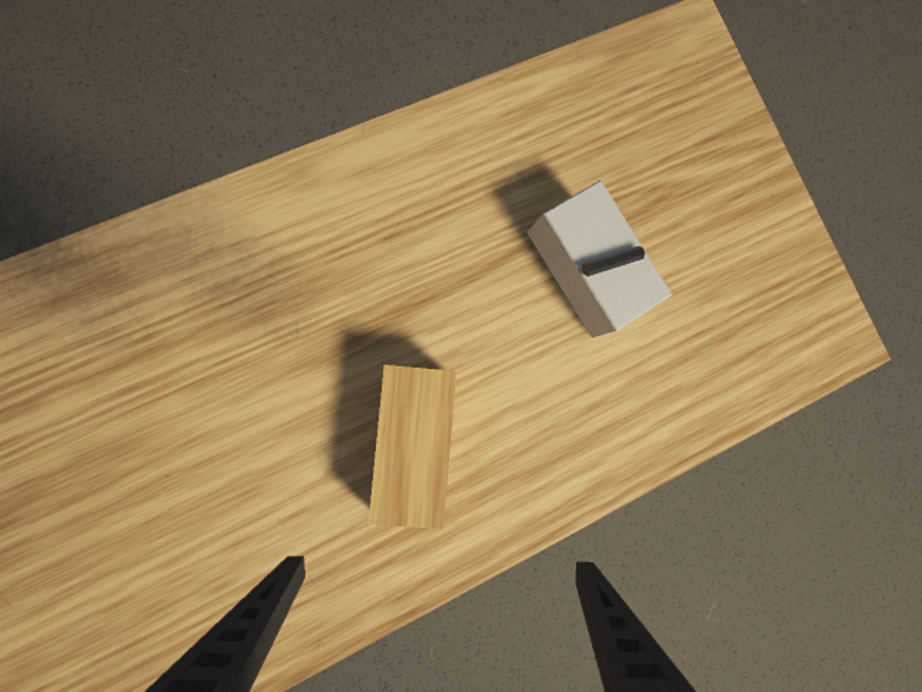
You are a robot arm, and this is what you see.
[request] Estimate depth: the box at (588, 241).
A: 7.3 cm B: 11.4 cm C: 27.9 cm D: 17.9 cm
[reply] C
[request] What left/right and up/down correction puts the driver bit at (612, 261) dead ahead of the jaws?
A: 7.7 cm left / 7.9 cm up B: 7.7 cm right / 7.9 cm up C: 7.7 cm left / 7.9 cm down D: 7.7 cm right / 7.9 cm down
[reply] B
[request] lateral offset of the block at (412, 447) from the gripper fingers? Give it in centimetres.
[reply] 2.0 cm left
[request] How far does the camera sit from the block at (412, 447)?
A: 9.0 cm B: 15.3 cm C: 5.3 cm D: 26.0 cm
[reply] D
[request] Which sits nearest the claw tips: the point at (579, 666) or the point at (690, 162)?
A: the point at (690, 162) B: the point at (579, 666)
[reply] B
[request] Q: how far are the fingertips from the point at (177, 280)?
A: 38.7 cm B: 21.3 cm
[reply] B
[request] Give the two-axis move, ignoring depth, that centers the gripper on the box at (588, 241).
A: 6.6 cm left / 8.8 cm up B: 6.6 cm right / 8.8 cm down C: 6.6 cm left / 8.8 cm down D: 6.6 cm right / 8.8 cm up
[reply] D
